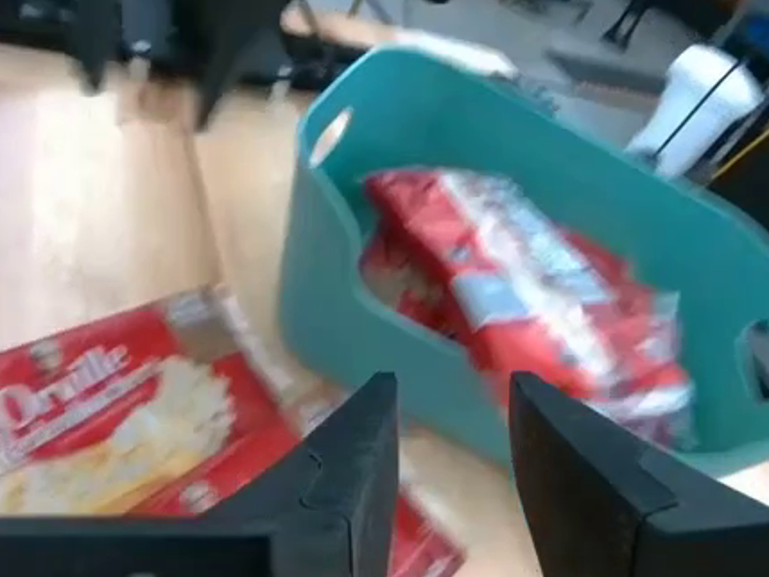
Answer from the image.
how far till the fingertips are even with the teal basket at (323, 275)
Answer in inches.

I'd say 5.5 in.

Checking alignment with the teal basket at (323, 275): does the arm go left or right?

Pretty sure it's left.

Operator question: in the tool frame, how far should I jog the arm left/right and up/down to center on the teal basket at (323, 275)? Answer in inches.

Move 1.8 in to the left and 1.0 in down.

